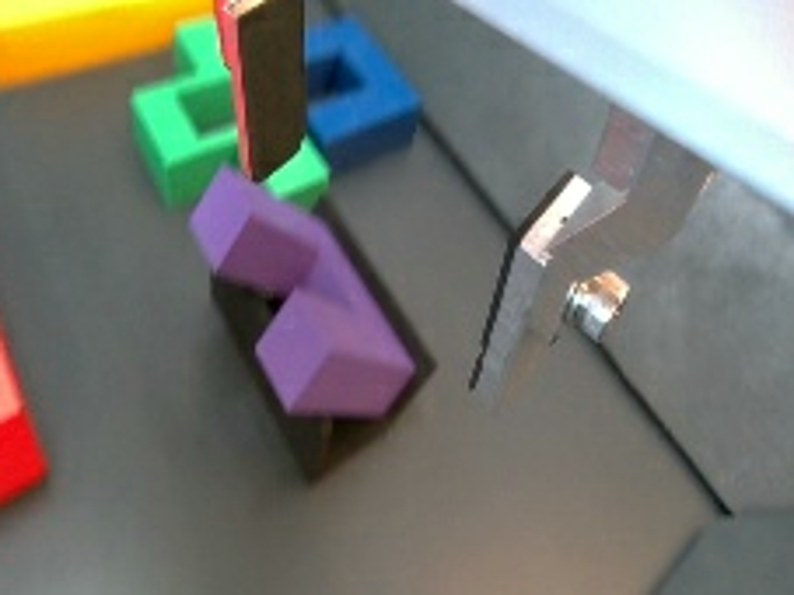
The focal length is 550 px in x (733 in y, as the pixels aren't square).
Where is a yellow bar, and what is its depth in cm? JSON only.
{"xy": [29, 29], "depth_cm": 39.6}
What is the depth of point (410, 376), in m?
0.321
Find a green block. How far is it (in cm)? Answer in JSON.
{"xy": [183, 127], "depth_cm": 38.0}
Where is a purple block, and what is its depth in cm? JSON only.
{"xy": [253, 239], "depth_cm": 28.0}
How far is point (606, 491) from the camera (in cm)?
35.0
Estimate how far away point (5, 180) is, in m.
0.369
